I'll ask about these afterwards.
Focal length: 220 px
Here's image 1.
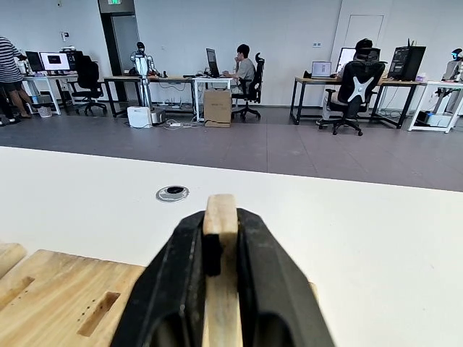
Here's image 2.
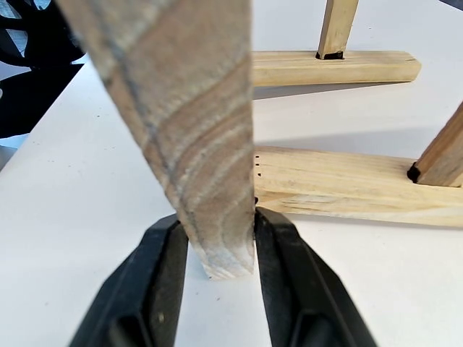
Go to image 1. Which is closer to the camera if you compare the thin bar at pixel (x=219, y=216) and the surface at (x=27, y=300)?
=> Depth-wise, of the thin bar at pixel (x=219, y=216) and the surface at (x=27, y=300), the nearer is the thin bar at pixel (x=219, y=216).
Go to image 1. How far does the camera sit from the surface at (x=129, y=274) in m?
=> The range from the camera to the surface at (x=129, y=274) is 0.181 metres.
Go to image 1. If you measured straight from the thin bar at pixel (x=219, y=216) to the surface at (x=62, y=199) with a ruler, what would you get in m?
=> The real-world distance between the thin bar at pixel (x=219, y=216) and the surface at (x=62, y=199) is approximately 0.359 metres.
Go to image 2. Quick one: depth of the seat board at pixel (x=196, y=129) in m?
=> From where the picture was taken, the seat board at pixel (x=196, y=129) is about 0.058 metres away.
